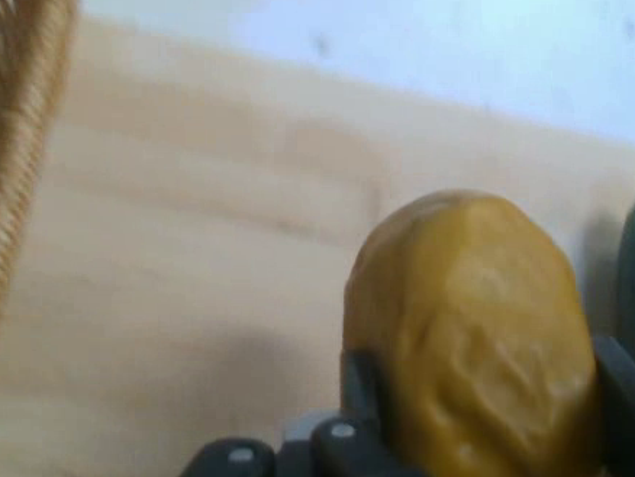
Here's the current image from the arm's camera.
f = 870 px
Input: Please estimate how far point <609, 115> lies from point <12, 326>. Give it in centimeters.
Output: Approx. 26.1 centimeters.
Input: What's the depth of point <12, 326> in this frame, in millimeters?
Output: Approx. 291 millimeters.
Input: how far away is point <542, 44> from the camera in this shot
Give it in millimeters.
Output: Approx. 394 millimeters.
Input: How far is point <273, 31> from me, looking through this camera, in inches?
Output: Approx. 14.3 inches.
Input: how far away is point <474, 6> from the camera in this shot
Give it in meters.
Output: Approx. 0.393 meters.
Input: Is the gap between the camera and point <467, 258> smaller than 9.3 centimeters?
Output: No.
